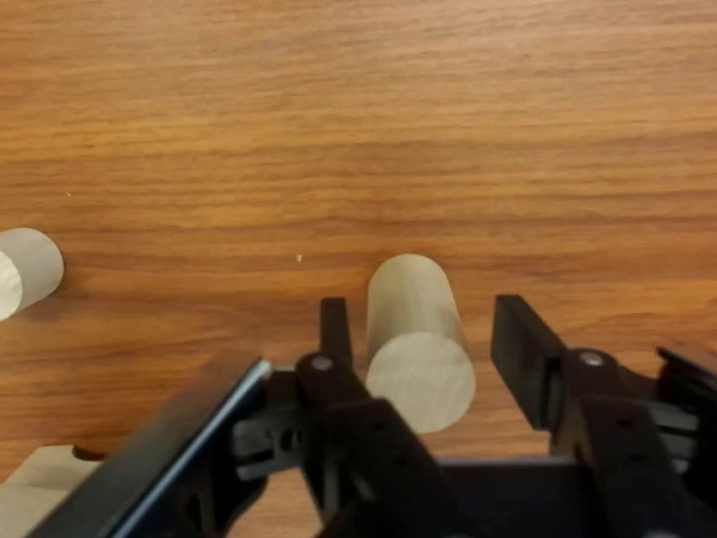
The camera is separated from the spot at pixel <667, 323> by 0.227 m.
The z-distance from the camera to the spot at pixel <395, 78> is 0.204 m.
In the real scene, the spot at pixel <395, 78> and the block @ <417, 348> are separated by 0.103 m, point to point.
Comparing how far the spot at pixel <651, 15> and the block @ <417, 348> are from the camera, the farther is the spot at pixel <651, 15>.
The distance of the spot at pixel <247, 397> from the spot at pixel <483, 136> is about 0.138 m.
Looking through the camera, the spot at pixel <483, 136> is about 0.208 m away.
Between the spot at pixel <146, 185> and the spot at pixel <247, 397>, the more distant from the lens is the spot at pixel <146, 185>.
